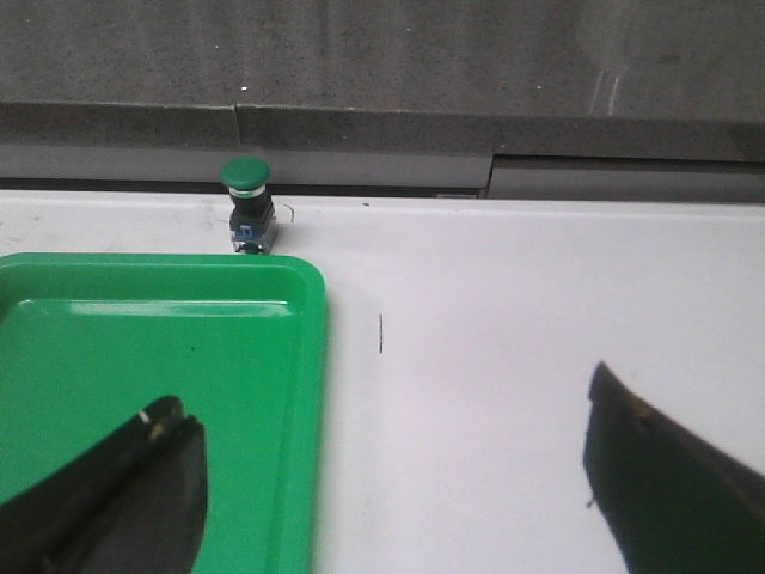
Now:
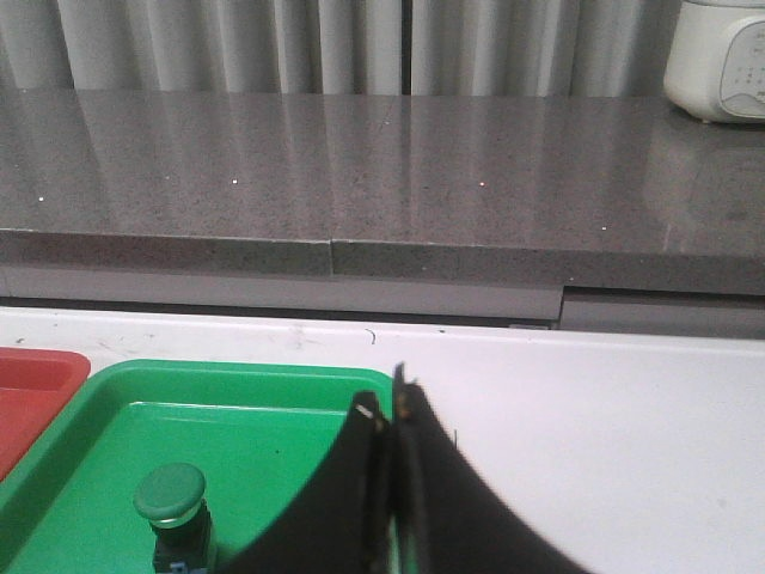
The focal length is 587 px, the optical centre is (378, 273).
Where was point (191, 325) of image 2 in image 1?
[82, 205]
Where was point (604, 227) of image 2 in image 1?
[539, 86]
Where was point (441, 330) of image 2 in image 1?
[365, 203]
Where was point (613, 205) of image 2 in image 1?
[550, 57]
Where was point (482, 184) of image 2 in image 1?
[408, 30]
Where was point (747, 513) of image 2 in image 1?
[658, 383]
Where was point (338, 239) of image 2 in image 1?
[244, 104]
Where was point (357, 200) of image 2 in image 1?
[265, 51]
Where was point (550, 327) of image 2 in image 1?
[478, 195]
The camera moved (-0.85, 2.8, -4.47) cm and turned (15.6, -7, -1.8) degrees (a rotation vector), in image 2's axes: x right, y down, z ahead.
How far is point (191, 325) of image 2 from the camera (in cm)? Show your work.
Match in image 1: (82, 205)
Lens distortion: small
Corrected for the turn = (82, 205) rotated by (-15.6, 7, 1.8) degrees = (166, 358)
Parallax in y = 358 - 325 = 33 px
Pixels from centre = 358 - 273 = 85 px
Depth = (focal length × move down - pixels from centre × move ahead) / parallax = (587 × 2.8 - 85 × (-4.47)) / 33 = (1643.6 - (-379.95)) / 33 = 2023.55 / 33 = 61.3 cm
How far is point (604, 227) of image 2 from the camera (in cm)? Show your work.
Match in image 1: (539, 86)
Lens distortion: small
Corrected for the turn = (539, 86) rotated by (-15.6, 7, 1.8) degrees = (613, 254)
Parallax in y = 254 - 227 = 27 px
Pixels from centre = 254 - 273 = -19 px
Depth = (focal length × move down - pixels from centre × move ahead) / parallax = (587 × 2.8 - (-19) × (-4.47)) / 27 = (1643.6 - 84.93) / 27 = 1558.67 / 27 = 57.7 cm
